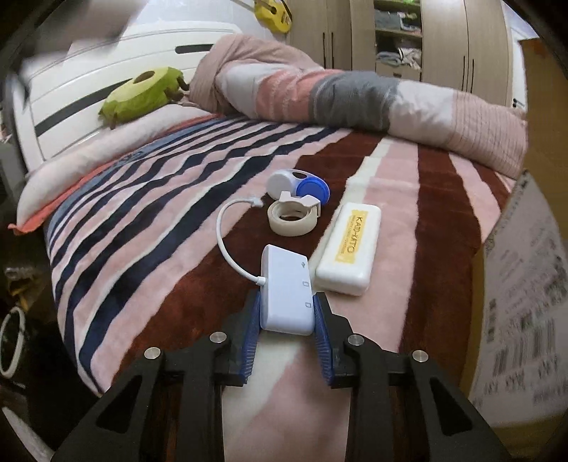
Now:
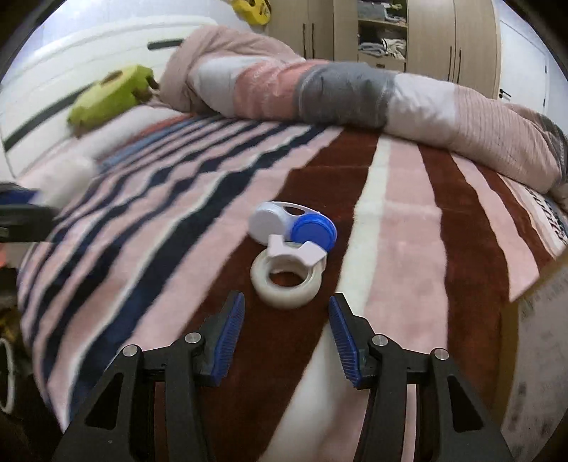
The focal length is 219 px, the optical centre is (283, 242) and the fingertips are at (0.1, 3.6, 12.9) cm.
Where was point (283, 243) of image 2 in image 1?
[291, 196]
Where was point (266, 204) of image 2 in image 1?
[279, 170]
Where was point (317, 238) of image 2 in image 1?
[314, 193]
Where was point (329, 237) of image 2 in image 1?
[323, 192]
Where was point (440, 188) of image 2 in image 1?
[427, 174]
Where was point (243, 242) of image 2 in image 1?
[262, 198]
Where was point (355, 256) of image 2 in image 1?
[343, 209]
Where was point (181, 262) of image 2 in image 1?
[214, 211]
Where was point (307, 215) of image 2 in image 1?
[308, 178]
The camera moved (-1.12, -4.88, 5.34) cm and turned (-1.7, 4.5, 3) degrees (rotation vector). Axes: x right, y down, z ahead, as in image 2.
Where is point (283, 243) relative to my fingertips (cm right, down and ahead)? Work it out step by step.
Match in image 1: (291, 196)
Lens distortion: small
Without the rotation = (291, 196) rotated by (1.7, -4.5, -3) degrees = (271, 189)
Parallax in y = 189 - 243 = -54 px
Pixels from centre = 189 - 242 = -53 px
Depth = (focal length × move down - pixels from centre × move ahead) / parallax = (219 × (-4.88) - (-53) × 5.34) / (-54) = (-1068.72 - (-283.02)) / (-54) = -785.7 / (-54) = 14.6 cm
Right of the camera = (x - centre x) × depth / focal length = (283 - 283) × 14.6 / 219 = 0.0 cm
Down from the camera = (y - centre y) × depth / focal length = (243 - 242) × 14.6 / 219 = 0.1 cm
From the fingertips = (right, down, depth) - fingertips = (0.0, 0.1, 14.6) - (0.1, 3.6, 12.9) = (-0.1, -3.5, 1.7) cm
Between the fingers? no
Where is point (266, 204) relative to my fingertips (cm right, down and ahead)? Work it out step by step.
Match in image 1: (279, 170)
Lens distortion: too large to triangulate
Estimated depth ≈ 14.9 cm
Right of the camera = (x - centre x) × depth / focal length = (266 - 283) × 14.9 / 219 = -1.2 cm
Down from the camera = (y - centre y) × depth / focal length = (204 - 242) × 14.9 / 219 = -2.6 cm
From the fingertips = (right, down, depth) - fingertips = (-1.2, -2.6, 14.9) - (0.1, 3.6, 12.9) = (-1.3, -6.2, 2.0) cm
Between the fingers? no
